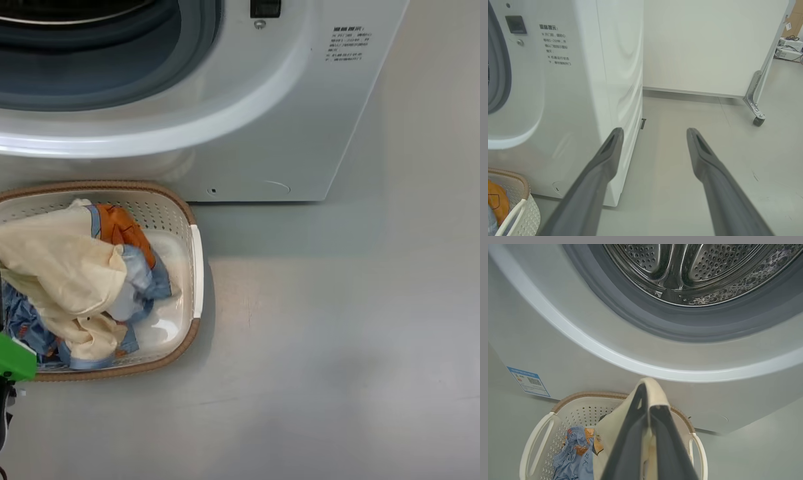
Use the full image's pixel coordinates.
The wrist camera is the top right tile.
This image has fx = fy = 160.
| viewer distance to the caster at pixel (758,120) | 76 centimeters |
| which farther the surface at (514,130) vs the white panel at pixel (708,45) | The white panel at pixel (708,45) |
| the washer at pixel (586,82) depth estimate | 22 centimeters |
